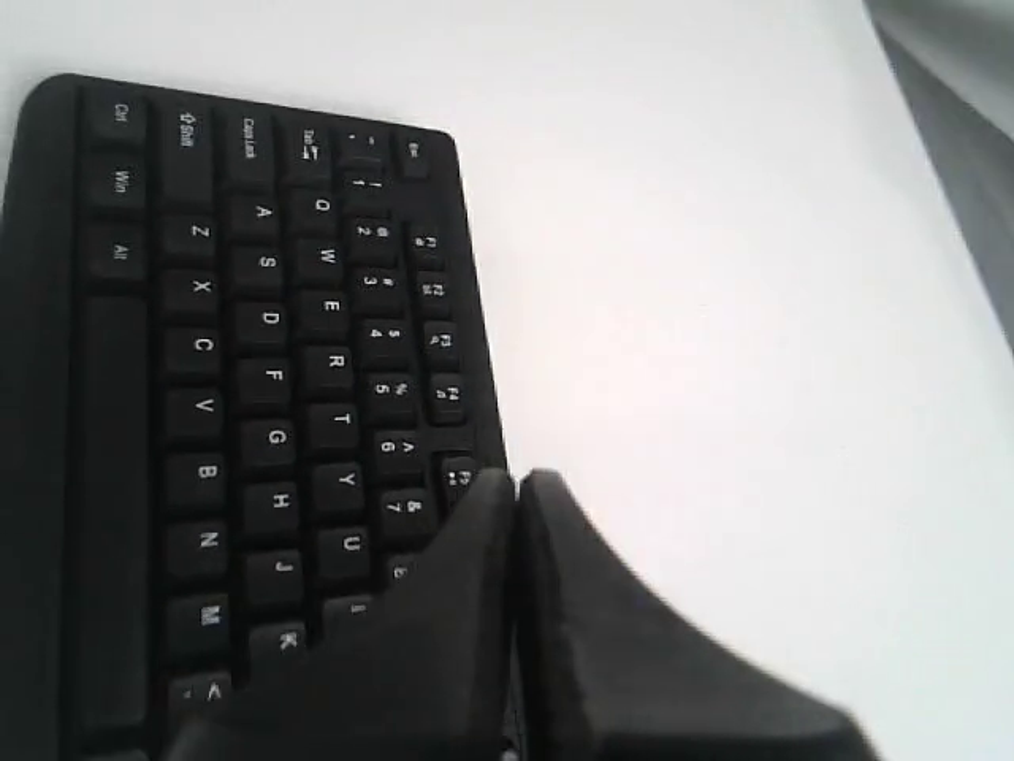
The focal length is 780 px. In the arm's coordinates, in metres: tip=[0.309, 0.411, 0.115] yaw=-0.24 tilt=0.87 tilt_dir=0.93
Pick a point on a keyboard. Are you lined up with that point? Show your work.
Keyboard: at (238, 317)
Where the gripper would land if lowered vertically: (333, 622)
Gap right in the picture ≈ -0.036 m
Gap up in the picture ≈ 0.083 m
Picture right, in the arm's axes = (cos(yaw), sin(yaw)) = (cos(-0.24), sin(-0.24)) = (0.971, -0.238)
Picture up, in the arm's axes = (-sin(yaw), cos(yaw)) = (0.238, 0.971)
Move = gap right * picture right + gap up * picture up = -0.036 * (0.971, -0.238) + 0.083 * (0.238, 0.971) = (-0.015, 0.089) m
New position = tip + move = (0.309, 0.411) + (-0.015, 0.089) = (0.294, 0.500) m
Length of the move = sqrt((-0.015)^2 + 0.089^2) = 0.090 m
Lined up (within 0.02 m)? 0.090 >= 0.02, so no
